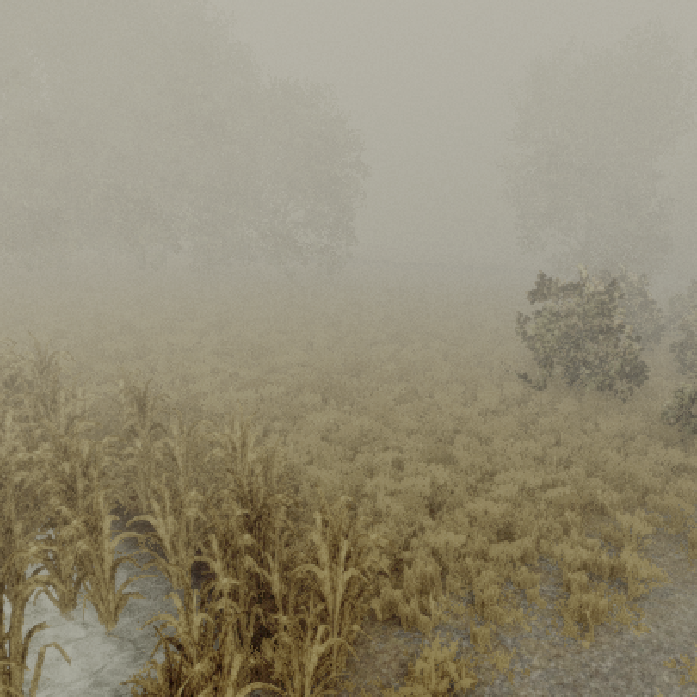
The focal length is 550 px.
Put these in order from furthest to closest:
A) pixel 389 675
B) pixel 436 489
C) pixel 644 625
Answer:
1. pixel 436 489
2. pixel 644 625
3. pixel 389 675

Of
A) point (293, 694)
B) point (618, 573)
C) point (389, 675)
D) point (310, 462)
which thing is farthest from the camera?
point (310, 462)

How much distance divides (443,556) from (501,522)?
131cm

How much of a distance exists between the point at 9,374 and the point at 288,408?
531cm

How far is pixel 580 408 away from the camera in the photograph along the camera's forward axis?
14286 mm

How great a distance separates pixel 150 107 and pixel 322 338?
54.3 ft

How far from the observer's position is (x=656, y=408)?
1394 centimetres

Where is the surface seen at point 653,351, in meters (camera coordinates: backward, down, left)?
(-21.72, 0.15, -12.88)

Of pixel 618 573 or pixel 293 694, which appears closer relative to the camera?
pixel 293 694

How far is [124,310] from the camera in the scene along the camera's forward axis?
23171mm

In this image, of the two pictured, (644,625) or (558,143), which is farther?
(558,143)

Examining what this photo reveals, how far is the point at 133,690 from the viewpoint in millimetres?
4634

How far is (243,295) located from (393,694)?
24.6 metres

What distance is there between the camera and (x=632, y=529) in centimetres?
791

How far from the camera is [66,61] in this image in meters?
28.8

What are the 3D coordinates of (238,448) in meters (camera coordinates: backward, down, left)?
(-8.60, 1.50, 1.59)

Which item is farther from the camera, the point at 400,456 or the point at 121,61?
the point at 121,61

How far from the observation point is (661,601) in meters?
6.93

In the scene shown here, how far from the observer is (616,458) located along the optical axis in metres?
10.8

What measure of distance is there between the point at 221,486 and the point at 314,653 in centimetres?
382

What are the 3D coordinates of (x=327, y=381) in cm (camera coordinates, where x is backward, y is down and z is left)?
(-1543, 90, 47)
